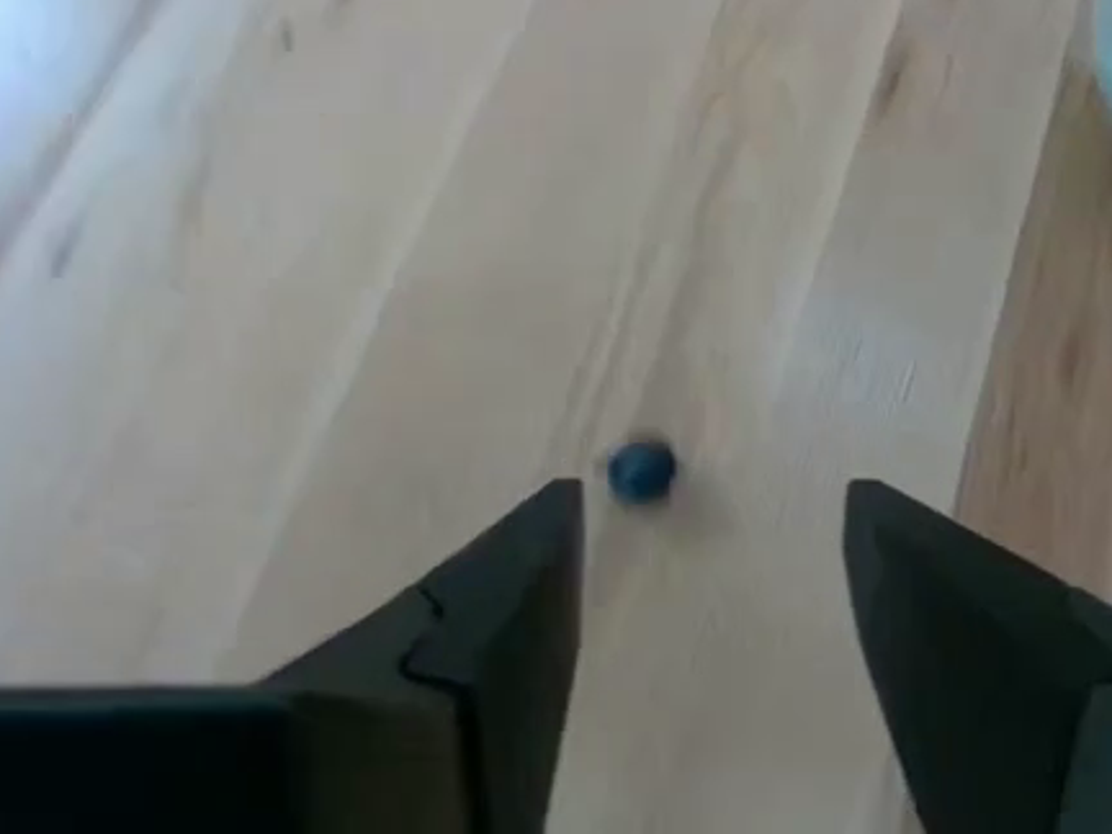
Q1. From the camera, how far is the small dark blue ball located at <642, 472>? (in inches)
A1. 6.9 inches.

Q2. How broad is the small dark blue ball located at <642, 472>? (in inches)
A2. 0.6 inches.

